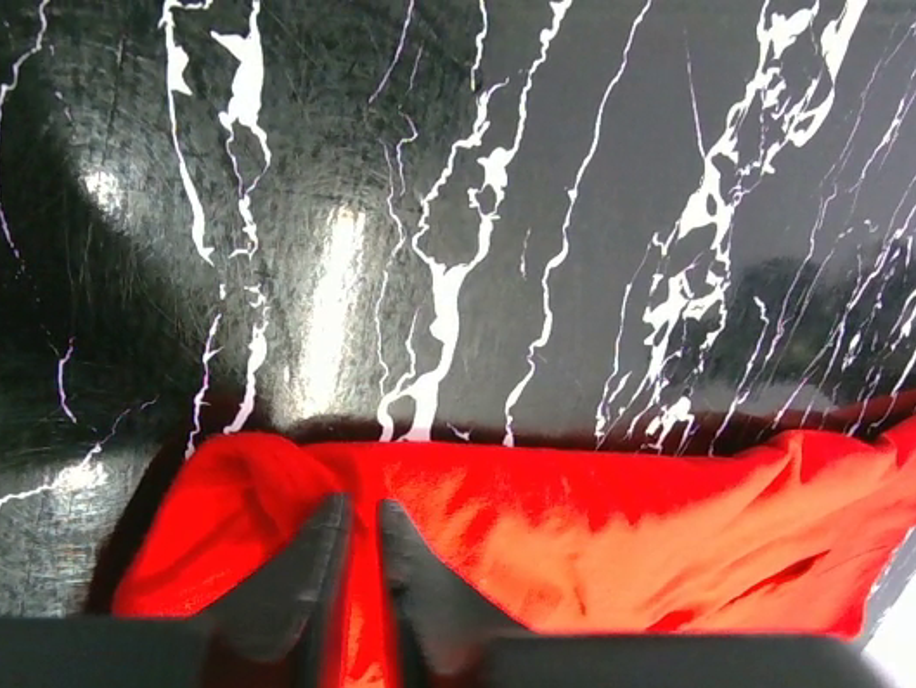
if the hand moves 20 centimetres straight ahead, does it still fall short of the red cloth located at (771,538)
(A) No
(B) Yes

(A) No

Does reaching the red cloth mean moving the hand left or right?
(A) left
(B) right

(B) right

